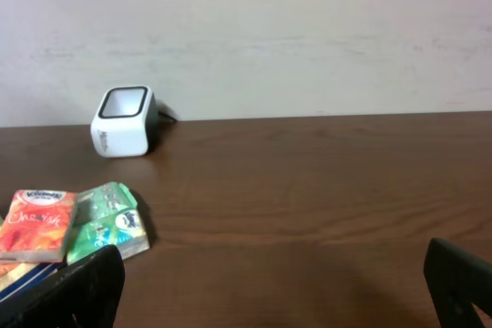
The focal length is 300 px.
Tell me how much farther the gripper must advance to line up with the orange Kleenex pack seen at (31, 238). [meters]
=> Approximately 0.135 m
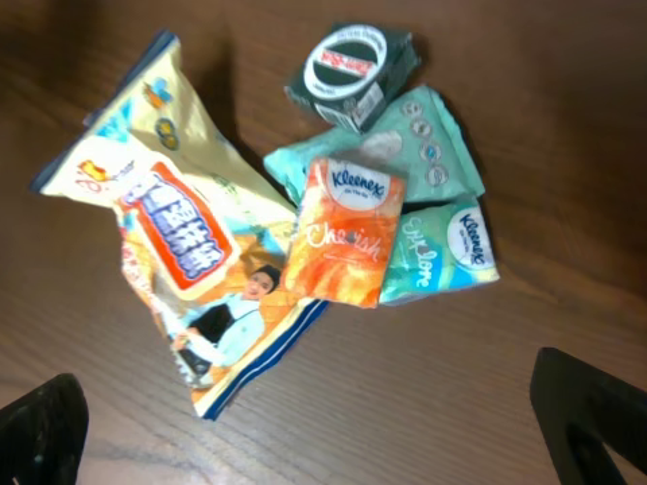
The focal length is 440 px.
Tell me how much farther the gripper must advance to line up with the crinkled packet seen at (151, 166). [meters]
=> Approximately 0.169 m
